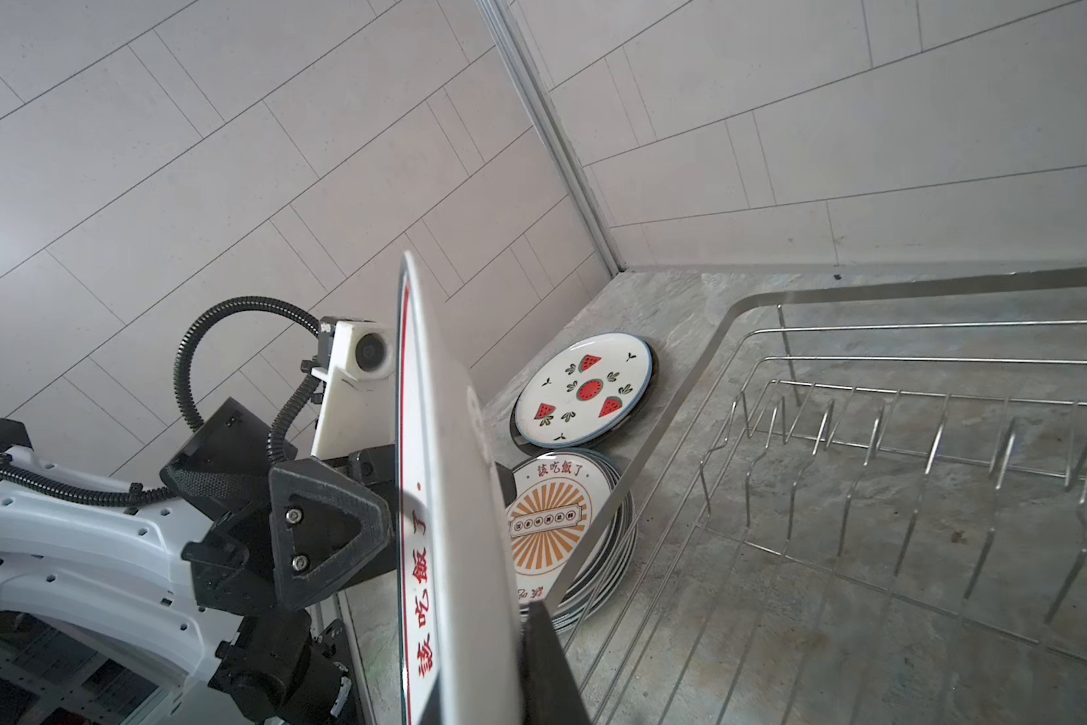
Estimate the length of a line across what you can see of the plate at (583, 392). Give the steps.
Real span ≈ 20.9 cm
Edges: (518, 433), (650, 349)
Span in pixels = √((650 − 518)² + (433 − 349)²) = 156 px
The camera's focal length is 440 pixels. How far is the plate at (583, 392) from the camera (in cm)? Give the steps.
Depth = focal length × real span / span in pixels = 440 × 20.9 / 156 = 58.9 cm
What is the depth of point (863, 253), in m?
0.54
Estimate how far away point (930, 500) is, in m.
0.32
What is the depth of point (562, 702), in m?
0.07
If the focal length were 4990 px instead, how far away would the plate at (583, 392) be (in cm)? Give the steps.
Depth = focal length × real span / span in pixels = 4990 × 20.9 / 156 = 668.5 cm
